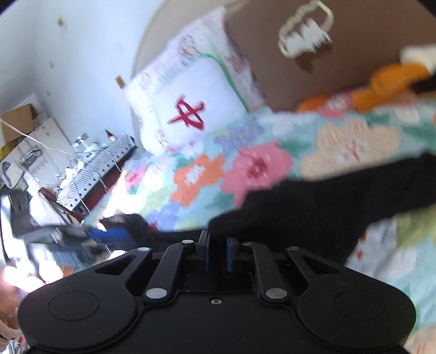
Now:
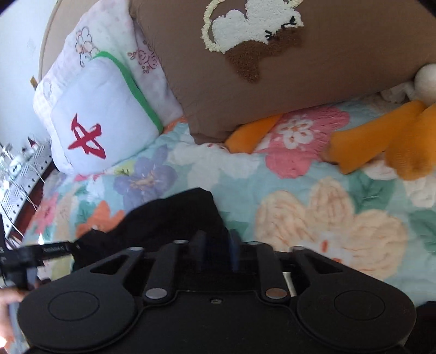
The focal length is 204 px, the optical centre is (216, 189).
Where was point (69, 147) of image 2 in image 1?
[169, 122]
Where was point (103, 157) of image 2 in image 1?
[202, 128]
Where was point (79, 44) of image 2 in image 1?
[181, 47]
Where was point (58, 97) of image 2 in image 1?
[156, 87]
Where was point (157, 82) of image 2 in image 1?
[245, 80]
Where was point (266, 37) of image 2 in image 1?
[314, 49]
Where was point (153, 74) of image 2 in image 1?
[242, 74]
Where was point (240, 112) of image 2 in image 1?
[303, 92]
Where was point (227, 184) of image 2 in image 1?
[298, 128]
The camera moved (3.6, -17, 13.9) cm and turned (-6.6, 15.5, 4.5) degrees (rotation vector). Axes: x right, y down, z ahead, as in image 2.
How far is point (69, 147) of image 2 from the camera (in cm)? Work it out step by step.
Match in image 1: (169, 122)
Lens distortion: too large to triangulate
Depth by eye ≈ 42.5 cm
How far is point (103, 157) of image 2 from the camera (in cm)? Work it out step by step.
Match in image 1: (202, 128)
Lens distortion: too large to triangulate
Depth by eye ≈ 40.7 cm
